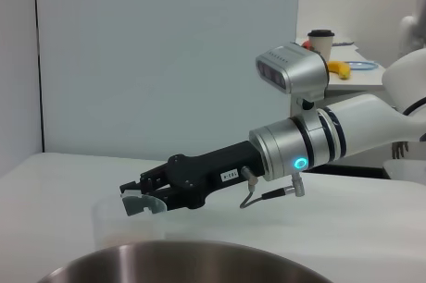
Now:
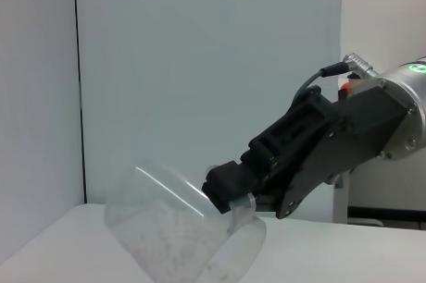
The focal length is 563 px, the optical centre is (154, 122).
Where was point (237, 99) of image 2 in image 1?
[197, 49]
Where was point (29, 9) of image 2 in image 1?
out of view
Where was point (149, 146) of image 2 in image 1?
[108, 96]
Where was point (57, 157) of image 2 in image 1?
[14, 105]
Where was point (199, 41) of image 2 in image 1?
out of view
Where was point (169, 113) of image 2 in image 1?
[129, 62]
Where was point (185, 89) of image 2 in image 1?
[145, 38]
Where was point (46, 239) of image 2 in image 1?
[2, 187]
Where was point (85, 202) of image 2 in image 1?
[43, 149]
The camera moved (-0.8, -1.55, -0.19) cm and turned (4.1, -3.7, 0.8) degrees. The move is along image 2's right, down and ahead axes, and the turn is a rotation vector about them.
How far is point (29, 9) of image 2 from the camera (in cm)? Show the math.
In image 1: out of view, so can't triangulate
Depth by eye ≈ 74.8 cm
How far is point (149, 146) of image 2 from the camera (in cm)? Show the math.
In image 1: (108, 96)
Lens distortion: small
With the camera's turn undone = (108, 96) rotated by (-4.1, 3.7, -0.8) degrees = (144, 137)
Disparity in y = 137 - 146 = -9 px, too small to triangulate
Depth by eye ≈ 89.5 cm
